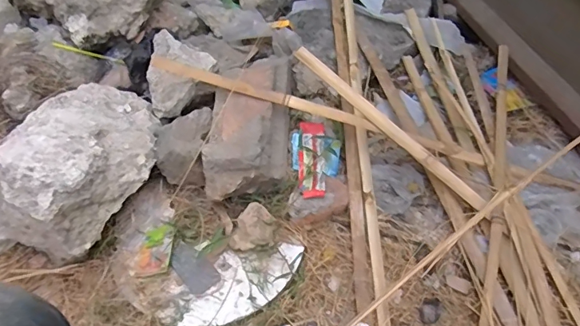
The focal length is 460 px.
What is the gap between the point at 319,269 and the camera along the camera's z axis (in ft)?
2.824

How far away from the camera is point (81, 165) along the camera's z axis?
77.4cm

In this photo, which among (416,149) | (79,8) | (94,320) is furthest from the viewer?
(79,8)

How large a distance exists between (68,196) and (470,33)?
106.2cm

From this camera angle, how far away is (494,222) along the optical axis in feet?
2.803

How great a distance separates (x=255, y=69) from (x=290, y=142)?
0.570ft

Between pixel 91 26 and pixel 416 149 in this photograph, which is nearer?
pixel 416 149

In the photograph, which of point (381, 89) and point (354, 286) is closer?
point (354, 286)

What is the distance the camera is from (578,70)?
40.55 inches

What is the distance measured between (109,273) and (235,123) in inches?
14.74

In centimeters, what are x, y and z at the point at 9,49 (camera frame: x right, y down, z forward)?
(-65.2, -26.5, 107.0)

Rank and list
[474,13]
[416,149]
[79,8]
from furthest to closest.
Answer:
[474,13], [79,8], [416,149]

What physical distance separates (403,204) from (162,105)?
543 mm

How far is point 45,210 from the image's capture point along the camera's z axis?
0.734 meters

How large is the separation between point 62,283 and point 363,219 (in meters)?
0.583

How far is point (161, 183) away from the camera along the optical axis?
959mm

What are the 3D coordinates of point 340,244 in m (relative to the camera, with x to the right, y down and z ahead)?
(0.098, 0.156, 0.884)

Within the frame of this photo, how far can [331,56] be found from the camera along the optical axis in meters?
1.122

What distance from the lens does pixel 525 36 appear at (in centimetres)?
117.6

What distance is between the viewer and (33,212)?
733 millimetres

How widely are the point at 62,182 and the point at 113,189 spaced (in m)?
0.096

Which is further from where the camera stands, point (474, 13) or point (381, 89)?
point (474, 13)

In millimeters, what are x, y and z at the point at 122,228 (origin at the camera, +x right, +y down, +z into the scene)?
(-332, 129, 913)
